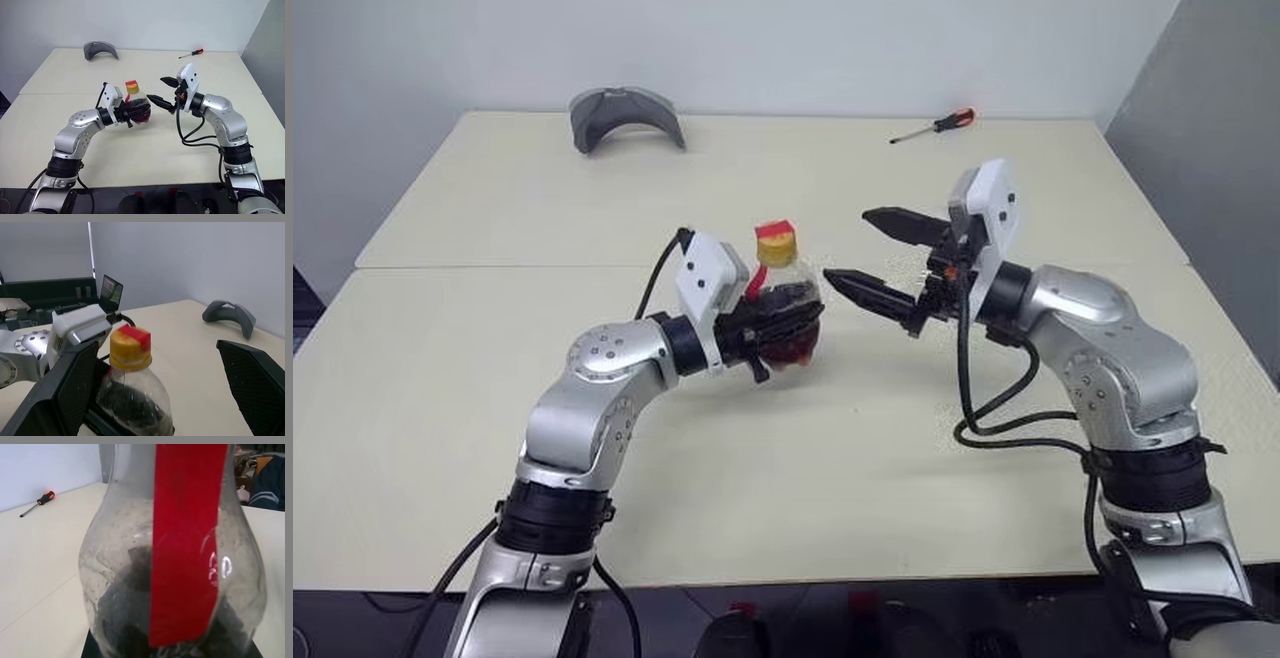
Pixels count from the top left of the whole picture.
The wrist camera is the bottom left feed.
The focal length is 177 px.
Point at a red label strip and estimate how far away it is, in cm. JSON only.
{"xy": [187, 542], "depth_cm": 6.5}
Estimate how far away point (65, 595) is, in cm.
25.9
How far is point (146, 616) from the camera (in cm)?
6.2
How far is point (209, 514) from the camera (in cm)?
6.6
